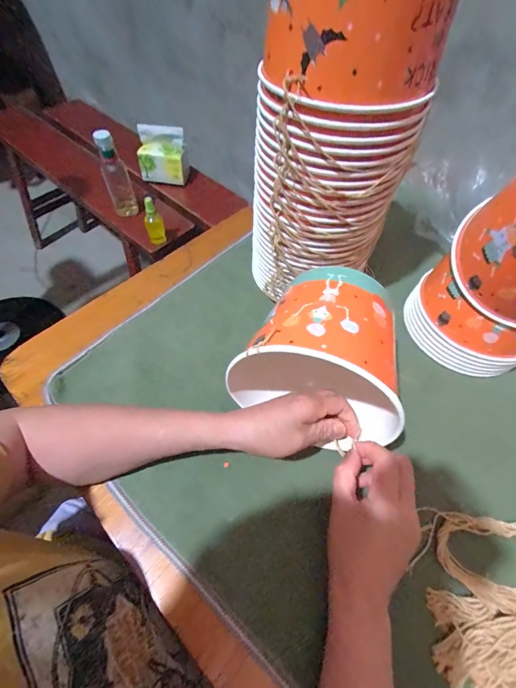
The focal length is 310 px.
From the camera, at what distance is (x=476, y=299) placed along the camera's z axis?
0.345 metres

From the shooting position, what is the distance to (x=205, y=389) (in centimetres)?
39.7

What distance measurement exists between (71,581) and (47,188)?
204.8 cm

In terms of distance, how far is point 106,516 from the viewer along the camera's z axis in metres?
0.318

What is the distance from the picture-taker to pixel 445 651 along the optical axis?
26.4 cm

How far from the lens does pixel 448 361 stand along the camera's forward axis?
420 mm

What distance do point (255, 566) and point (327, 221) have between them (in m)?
0.357

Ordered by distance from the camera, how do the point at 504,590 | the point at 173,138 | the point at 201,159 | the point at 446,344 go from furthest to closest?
the point at 201,159, the point at 173,138, the point at 446,344, the point at 504,590

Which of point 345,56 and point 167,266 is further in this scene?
point 167,266

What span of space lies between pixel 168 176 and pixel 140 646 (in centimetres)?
104.1

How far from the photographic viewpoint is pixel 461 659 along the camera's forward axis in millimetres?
259

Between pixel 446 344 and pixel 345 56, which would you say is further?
pixel 446 344

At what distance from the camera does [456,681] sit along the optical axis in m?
0.253

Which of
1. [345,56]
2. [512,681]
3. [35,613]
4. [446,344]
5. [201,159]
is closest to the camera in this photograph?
[35,613]

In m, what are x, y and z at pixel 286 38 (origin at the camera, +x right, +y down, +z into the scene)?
(0.022, -0.239, 0.244)

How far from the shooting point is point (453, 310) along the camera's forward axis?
0.375 metres

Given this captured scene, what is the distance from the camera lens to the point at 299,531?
317mm

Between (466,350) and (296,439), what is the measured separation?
25.7 centimetres

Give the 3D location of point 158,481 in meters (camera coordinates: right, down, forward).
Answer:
(-0.106, 0.147, 0.334)

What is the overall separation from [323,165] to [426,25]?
0.109m

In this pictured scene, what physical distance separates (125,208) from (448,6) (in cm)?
84.6

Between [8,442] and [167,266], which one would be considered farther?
[167,266]

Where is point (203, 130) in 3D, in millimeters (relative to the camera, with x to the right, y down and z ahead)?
(-203, -791, 1157)
